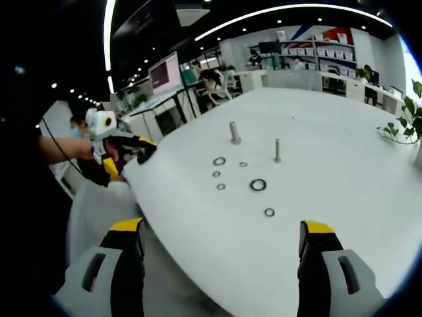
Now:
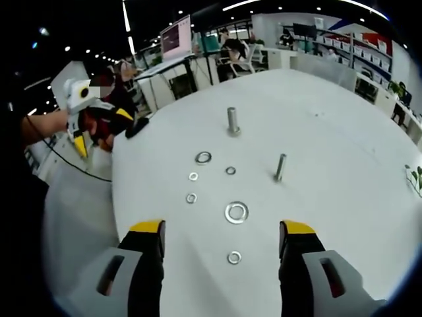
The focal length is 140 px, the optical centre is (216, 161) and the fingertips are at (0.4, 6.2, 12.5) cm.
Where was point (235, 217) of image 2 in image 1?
[258, 188]
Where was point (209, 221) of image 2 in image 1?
[240, 196]
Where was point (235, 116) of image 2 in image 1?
[235, 128]
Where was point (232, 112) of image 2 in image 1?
[233, 125]
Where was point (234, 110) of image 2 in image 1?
[234, 124]
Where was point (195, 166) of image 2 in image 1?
[215, 167]
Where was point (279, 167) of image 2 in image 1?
[277, 150]
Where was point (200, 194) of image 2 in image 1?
[227, 183]
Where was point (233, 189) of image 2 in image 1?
[250, 173]
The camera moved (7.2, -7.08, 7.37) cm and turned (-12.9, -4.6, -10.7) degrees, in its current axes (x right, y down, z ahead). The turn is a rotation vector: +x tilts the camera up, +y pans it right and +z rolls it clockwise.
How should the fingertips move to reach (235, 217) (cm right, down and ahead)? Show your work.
Same point in image 1: (258, 188)
Lens distortion: small
With the camera's turn undone = (258, 188) rotated by (12.9, 4.6, 10.7) degrees = (266, 165)
Parallax in y = 165 − 217 = -52 px
Pixels from centre = 165 − 161 = 4 px
Depth = (focal length × move down − pixels from centre × move ahead) ÷ parallax = (140 × (-7.08) − 4 × 7.37) ÷ (-52) = (-991.2 − 29.48) ÷ (-52) = -1020.68 ÷ (-52) = 19.6 cm
Right of the camera ≈ 2.9 cm
Down from the camera ≈ 8.4 cm
Offset = (right, down, depth) − fingertips = (2.9, 8.4, 19.6) − (0.4, 6.2, 12.5) = (2.5, 2.2, 7.1) cm
Between the fingers? no
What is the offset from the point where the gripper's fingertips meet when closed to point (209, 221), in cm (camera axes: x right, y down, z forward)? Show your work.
Same point in image 1: (240, 196)
Lens distortion: small
With the camera's turn undone = (240, 196) rotated by (12.9, 4.6, 10.7) degrees = (247, 169)
Parallax in y = 169 − 221 = -52 px
Pixels from centre = 169 − 161 = 8 px
Depth = (focal length × move down − pixels from centre × move ahead) ÷ parallax = (140 × (-7.08) − 8 × 7.37) ÷ (-52) = (-991.2 − 58.96) ÷ (-52) = -1050.16 ÷ (-52) = 20.2 cm
Right of the camera ≈ -1.0 cm
Down from the camera ≈ 9.2 cm
Offset = (right, down, depth) − fingertips = (-1.0, 9.2, 20.2) − (0.4, 6.2, 12.5) = (-1.4, 3.0, 7.7) cm
Between the fingers? no
